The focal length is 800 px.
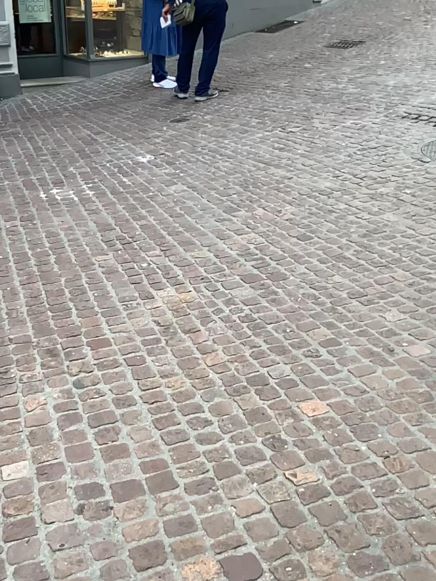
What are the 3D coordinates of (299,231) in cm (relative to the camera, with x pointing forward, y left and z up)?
(452, -46, 34)

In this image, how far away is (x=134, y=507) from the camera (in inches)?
92.0

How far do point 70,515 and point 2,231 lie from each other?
9.72 ft

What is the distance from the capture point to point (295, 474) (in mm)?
2438

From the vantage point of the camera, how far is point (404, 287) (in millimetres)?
3760

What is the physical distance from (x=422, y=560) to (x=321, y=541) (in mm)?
271

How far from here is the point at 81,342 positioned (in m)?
3.39

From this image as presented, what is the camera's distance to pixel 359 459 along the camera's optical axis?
98.2 inches

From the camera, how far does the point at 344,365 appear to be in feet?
10.1

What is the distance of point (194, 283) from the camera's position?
393cm

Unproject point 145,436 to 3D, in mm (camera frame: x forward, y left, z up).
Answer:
(2691, 248, -499)

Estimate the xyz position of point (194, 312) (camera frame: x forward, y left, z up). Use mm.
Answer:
(3607, 109, -103)

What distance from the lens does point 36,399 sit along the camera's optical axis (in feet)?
9.74

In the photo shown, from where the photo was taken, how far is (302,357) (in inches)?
124
